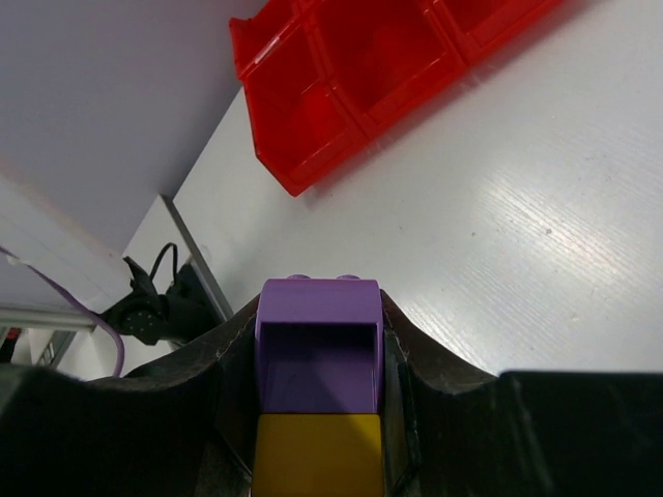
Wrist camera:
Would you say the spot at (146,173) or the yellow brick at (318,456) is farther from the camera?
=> the spot at (146,173)
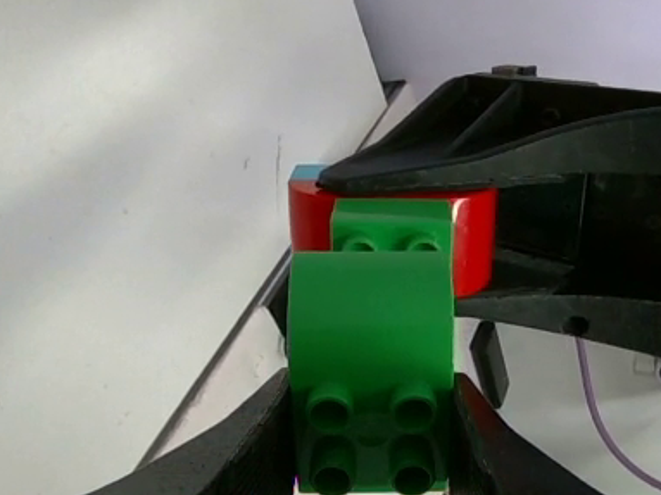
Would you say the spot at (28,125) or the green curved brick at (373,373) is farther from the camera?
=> the spot at (28,125)
